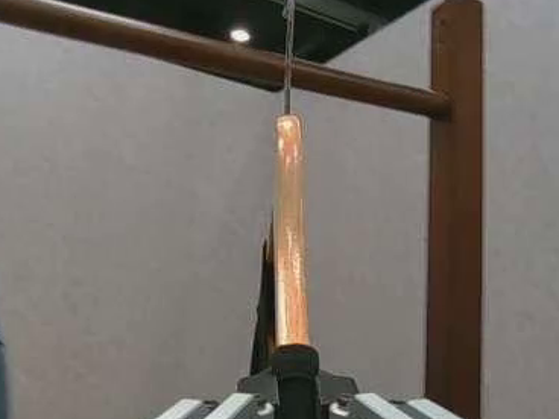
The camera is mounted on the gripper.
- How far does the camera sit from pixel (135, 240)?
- about 1.33m
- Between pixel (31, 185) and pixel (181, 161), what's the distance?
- about 0.34m
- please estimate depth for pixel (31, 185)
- about 1.23m
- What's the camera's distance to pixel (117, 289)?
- about 1.30m
